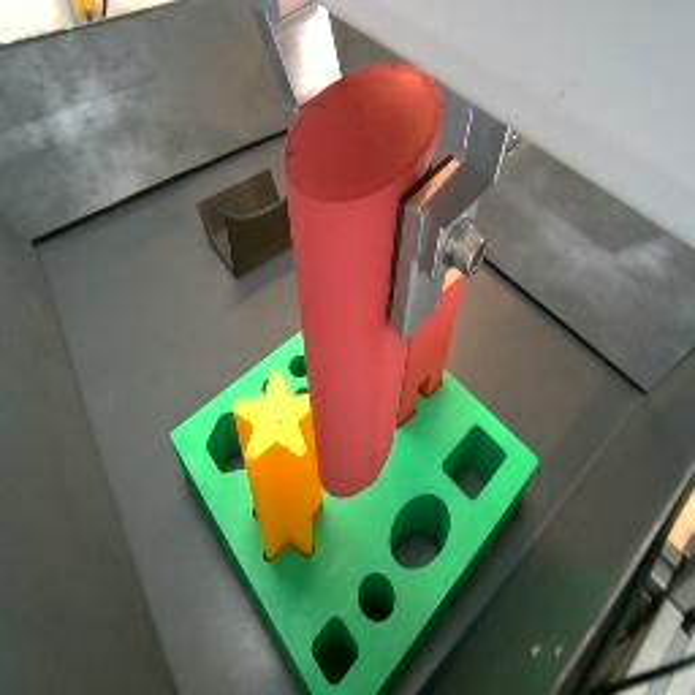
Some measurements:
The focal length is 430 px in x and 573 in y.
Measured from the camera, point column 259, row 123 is 750 millimetres away.
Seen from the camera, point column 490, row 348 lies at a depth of 498 millimetres.
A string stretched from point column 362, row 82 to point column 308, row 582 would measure 261 millimetres.
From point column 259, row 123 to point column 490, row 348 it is 505 millimetres.
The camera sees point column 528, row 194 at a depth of 558 millimetres.
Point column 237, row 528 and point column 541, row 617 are 216 millimetres apart.
